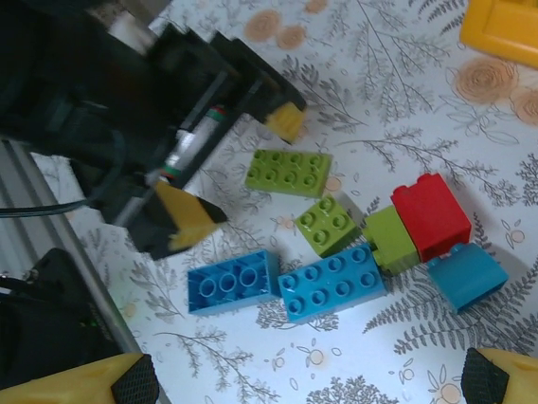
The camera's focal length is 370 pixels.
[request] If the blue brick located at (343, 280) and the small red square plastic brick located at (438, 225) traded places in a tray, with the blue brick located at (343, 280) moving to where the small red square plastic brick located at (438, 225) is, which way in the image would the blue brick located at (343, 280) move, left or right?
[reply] right
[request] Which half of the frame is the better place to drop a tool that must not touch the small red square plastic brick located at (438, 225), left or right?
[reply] left
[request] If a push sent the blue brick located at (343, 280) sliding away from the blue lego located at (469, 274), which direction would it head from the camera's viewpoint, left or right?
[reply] left
